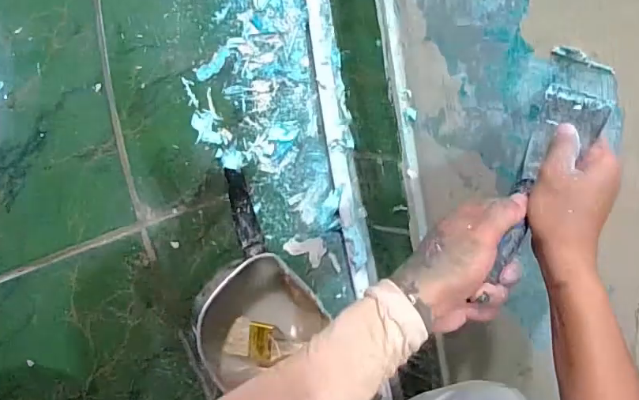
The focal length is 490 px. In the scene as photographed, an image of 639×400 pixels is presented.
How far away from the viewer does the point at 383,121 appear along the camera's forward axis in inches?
23.55

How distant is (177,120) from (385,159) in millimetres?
267

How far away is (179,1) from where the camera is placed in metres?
0.51

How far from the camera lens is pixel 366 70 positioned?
0.60 m

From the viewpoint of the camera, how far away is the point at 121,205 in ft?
1.68

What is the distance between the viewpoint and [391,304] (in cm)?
31.9

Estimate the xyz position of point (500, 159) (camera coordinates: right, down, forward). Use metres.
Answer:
(0.184, -0.040, 0.473)

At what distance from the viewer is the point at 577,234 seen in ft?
1.06

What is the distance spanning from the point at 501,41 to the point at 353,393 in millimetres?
338

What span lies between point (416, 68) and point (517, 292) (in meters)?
0.28

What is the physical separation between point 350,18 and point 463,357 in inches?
19.03

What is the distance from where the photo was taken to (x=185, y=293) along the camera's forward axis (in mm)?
563

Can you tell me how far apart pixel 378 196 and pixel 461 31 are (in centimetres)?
26.3

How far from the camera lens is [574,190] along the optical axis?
1.053 feet

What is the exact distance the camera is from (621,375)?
0.29 metres

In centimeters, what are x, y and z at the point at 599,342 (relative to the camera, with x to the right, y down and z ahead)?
(19.8, 11.0, 30.3)

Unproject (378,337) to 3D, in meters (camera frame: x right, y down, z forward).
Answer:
(0.037, 0.092, 0.315)

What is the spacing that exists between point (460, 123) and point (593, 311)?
0.26 m
